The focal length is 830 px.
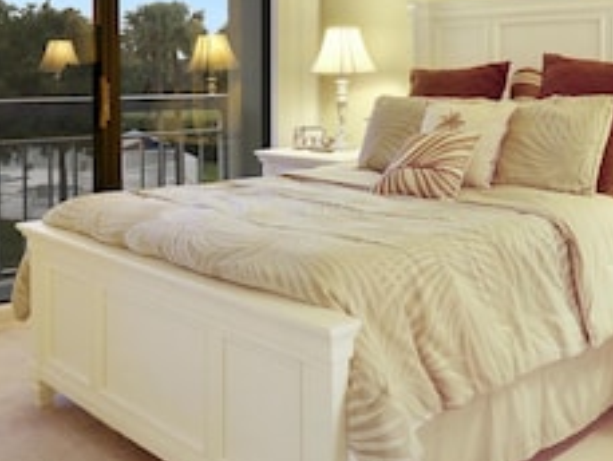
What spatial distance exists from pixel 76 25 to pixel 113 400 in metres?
2.37

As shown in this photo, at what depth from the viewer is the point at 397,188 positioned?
2.97 m

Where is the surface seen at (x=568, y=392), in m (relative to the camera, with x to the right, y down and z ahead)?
(0.84, 0.51, 2.65)

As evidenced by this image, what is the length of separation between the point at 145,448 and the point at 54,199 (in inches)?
100

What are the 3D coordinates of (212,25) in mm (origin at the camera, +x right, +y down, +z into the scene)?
(-561, -1256, 5011)

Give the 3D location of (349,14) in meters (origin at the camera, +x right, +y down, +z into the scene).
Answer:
(0.27, -1.34, 5.00)

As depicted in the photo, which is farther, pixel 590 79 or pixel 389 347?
pixel 590 79

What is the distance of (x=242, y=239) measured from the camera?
2.31 meters

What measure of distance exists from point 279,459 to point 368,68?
2896 millimetres

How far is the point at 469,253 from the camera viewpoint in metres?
2.31

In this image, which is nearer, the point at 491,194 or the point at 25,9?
the point at 491,194

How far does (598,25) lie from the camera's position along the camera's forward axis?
11.6 ft

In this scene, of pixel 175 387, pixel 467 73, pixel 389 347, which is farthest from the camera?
pixel 467 73

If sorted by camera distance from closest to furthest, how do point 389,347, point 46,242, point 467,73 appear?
1. point 389,347
2. point 46,242
3. point 467,73

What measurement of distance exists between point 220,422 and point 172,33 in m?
3.05

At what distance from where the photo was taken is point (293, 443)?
2.10m

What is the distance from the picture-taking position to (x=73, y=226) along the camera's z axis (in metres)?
2.98

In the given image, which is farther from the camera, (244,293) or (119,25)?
(119,25)

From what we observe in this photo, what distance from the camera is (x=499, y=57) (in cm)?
398

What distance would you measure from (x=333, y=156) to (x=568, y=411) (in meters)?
2.14

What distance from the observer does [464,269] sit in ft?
7.44

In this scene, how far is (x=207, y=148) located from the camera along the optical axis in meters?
5.21

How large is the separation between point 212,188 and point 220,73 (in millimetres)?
2140
